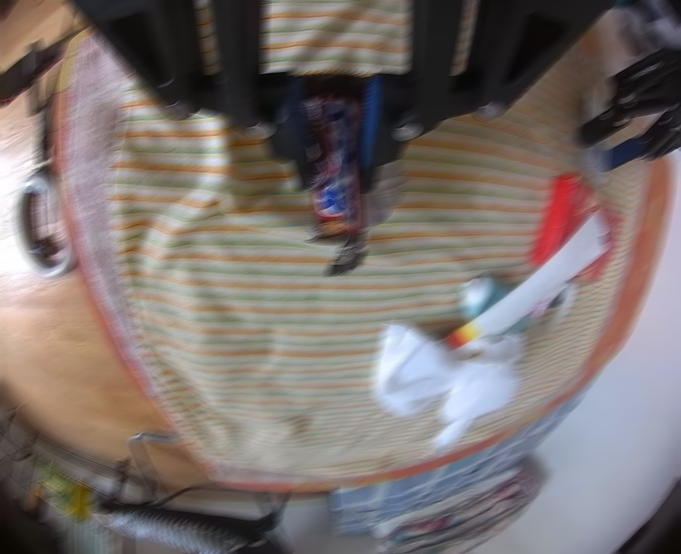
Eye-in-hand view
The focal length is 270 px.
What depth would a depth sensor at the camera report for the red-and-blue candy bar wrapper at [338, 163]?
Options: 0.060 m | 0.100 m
0.100 m
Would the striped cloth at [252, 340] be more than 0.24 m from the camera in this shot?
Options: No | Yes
No
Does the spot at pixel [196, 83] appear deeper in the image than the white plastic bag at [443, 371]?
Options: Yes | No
No
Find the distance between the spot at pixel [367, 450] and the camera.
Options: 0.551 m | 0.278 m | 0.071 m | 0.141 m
0.278 m
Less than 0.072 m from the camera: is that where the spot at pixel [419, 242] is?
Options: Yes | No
No
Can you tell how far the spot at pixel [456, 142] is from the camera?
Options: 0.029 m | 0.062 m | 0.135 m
0.135 m
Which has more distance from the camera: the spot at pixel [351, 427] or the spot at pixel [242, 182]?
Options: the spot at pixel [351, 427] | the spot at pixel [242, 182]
the spot at pixel [351, 427]
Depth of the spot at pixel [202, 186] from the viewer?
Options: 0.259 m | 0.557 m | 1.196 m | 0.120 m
0.120 m
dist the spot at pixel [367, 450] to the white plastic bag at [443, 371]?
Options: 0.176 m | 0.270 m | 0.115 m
0.176 m
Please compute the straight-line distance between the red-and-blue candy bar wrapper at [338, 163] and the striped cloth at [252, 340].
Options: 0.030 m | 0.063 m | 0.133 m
0.133 m
